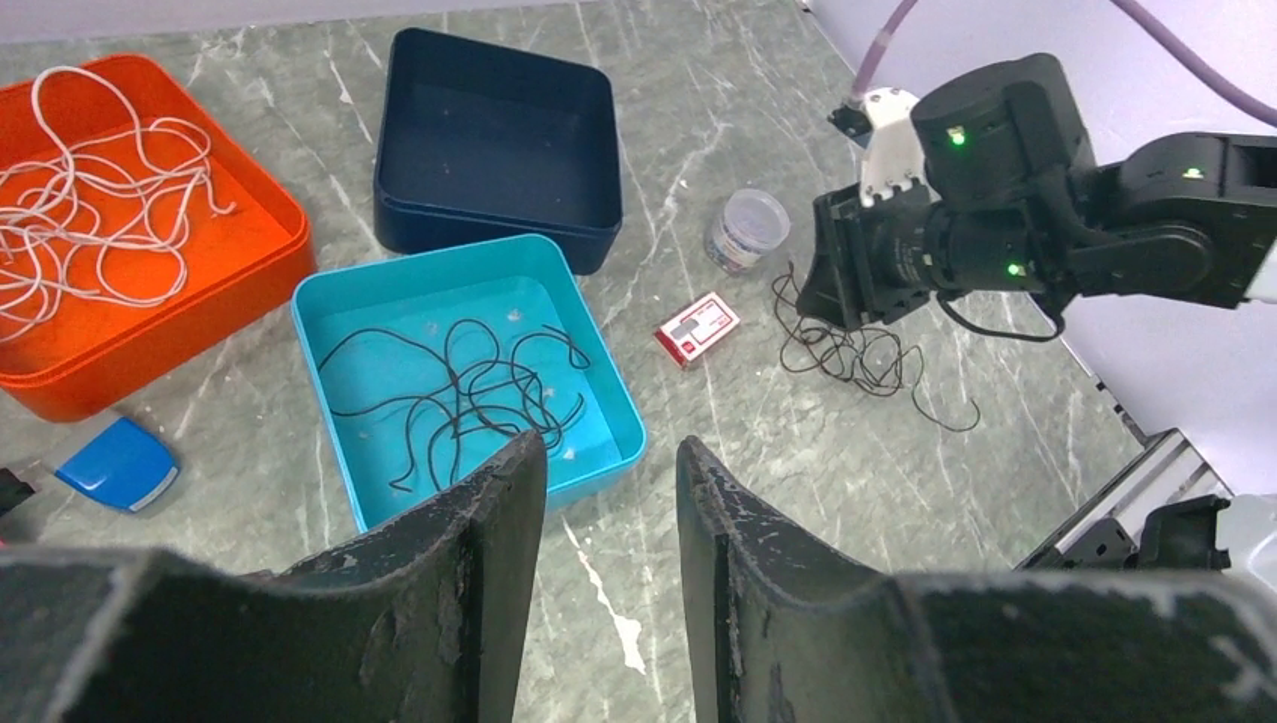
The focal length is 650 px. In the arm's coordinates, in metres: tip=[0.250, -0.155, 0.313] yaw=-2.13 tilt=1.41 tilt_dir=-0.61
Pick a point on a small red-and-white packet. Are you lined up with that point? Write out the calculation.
Small red-and-white packet: at (697, 327)
Going straight down, the gripper lands at: (463, 620)
Error right in the image ≈ 0.155 m
Error up in the image ≈ 0.235 m
Image right, in the arm's axes = (cos(yaw), sin(yaw)) = (cos(-2.13), sin(-2.13)) = (-0.531, -0.848)
Image up, in the arm's axes = (-sin(yaw), cos(yaw)) = (0.848, -0.531)
Move = error right · image right + error up · image up = 0.155 · (-0.531, -0.848) + 0.235 · (0.848, -0.531) = (0.117, -0.256) m
Goal = tip + move = (0.250, -0.155) + (0.117, -0.256) = (0.367, -0.411) m
Length of the move = √(0.117² + (-0.256)²) = 0.281 m
Lined up (within 0.02 m)? 0.281 ≥ 0.02, so no
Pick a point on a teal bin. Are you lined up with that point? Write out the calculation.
Teal bin: at (499, 282)
Going straight down, the gripper lands at: (463, 620)
Error right in the image ≈ -0.008 m, ignoring height (the point only appears right of the landing spot because of the viewpoint)
Error up in the image ≈ 0.247 m
Image right, in the arm's axes = (cos(yaw), sin(yaw)) = (cos(-2.13), sin(-2.13)) = (-0.531, -0.848)
Image up, in the arm's axes = (-sin(yaw), cos(yaw)) = (0.848, -0.531)
Move = error right · image right + error up · image up = -0.008 · (-0.531, -0.848) + 0.247 · (0.848, -0.531) = (0.214, -0.124) m
Goal = tip + move = (0.250, -0.155) + (0.214, -0.124) = (0.464, -0.279) m
Length of the move = √(0.214² + (-0.124)²) = 0.247 m
Lined up (within 0.02 m)? 0.247 ≥ 0.02, so no
